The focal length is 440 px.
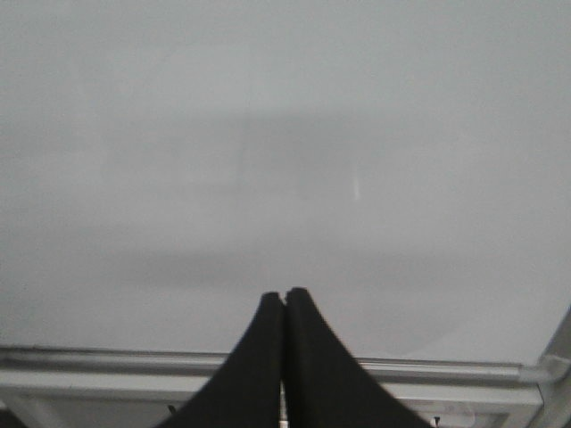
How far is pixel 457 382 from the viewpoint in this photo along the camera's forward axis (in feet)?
1.153

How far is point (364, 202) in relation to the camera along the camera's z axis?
22.6 centimetres

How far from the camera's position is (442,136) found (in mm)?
200

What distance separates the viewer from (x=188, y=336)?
12.25 inches

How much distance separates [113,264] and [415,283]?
181 mm

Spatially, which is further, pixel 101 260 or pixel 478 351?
pixel 478 351

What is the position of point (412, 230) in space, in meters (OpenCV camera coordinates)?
(0.067, 0.014, 0.237)

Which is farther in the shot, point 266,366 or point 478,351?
point 478,351

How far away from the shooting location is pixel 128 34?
0.577ft

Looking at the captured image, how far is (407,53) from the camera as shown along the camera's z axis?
176 millimetres

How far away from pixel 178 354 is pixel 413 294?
17.9 cm

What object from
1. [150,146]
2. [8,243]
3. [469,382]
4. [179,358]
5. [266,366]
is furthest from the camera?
[469,382]

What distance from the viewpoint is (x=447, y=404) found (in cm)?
35.2

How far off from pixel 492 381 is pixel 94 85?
349mm

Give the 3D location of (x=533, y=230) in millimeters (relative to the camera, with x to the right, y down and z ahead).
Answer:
(129, 14, 232)

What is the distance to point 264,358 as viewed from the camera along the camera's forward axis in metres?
0.081

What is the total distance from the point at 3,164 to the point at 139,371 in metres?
0.217

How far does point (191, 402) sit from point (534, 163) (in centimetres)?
19.7

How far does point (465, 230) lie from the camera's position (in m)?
0.235

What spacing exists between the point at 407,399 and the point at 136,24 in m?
0.325

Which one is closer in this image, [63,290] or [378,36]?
[378,36]

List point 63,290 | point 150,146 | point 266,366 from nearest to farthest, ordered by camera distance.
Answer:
point 266,366
point 150,146
point 63,290

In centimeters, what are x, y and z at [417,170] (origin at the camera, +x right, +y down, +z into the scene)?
(6.2, -1.7, 21.2)
